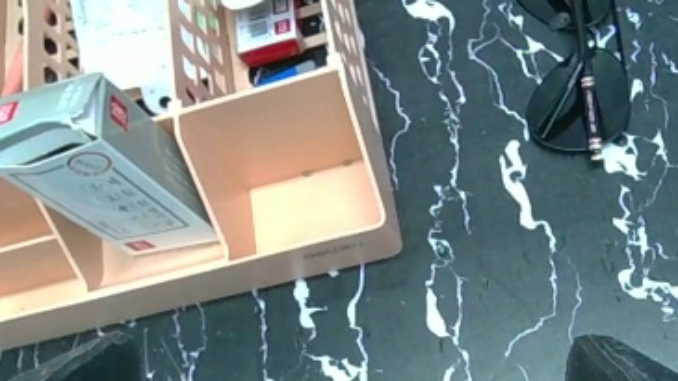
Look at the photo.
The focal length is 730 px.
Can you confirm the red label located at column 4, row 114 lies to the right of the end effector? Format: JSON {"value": false}
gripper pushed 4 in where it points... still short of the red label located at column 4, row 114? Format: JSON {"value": true}
